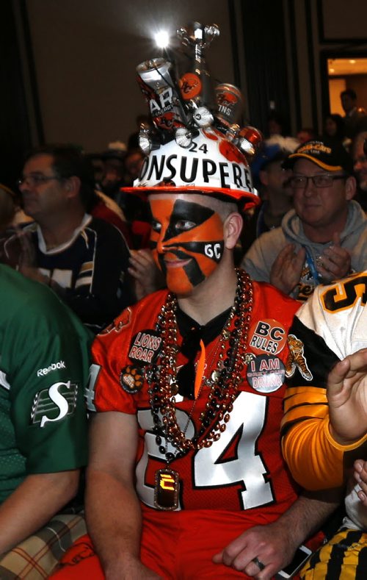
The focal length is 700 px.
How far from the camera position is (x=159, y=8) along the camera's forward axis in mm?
10688

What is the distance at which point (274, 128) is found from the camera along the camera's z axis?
402 inches

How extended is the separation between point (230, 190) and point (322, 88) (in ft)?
32.9

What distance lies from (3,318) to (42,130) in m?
9.17

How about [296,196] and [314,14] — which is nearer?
[296,196]

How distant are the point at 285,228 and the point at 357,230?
43 centimetres

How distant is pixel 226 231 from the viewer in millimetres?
2451

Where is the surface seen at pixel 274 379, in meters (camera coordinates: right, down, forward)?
(0.30, 0.29, 2.28)

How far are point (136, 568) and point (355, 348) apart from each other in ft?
3.04

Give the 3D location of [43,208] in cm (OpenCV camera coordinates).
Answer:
(-88, -51, 442)

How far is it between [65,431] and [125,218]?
4.77m

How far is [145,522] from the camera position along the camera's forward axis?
238 centimetres

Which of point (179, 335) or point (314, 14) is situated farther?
point (314, 14)

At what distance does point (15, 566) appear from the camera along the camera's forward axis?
2096mm

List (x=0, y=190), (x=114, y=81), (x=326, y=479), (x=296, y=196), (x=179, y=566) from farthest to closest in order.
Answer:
1. (x=114, y=81)
2. (x=296, y=196)
3. (x=0, y=190)
4. (x=179, y=566)
5. (x=326, y=479)

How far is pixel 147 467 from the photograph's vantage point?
2396 millimetres

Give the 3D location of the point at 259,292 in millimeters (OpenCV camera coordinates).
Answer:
(268, 10, 2480)

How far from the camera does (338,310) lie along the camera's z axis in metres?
1.96

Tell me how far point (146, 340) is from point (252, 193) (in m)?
0.64

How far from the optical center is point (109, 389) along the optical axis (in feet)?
7.89

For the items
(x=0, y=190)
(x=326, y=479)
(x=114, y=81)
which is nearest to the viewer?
(x=326, y=479)

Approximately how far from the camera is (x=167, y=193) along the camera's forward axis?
2.37m

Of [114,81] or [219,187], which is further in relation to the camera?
[114,81]
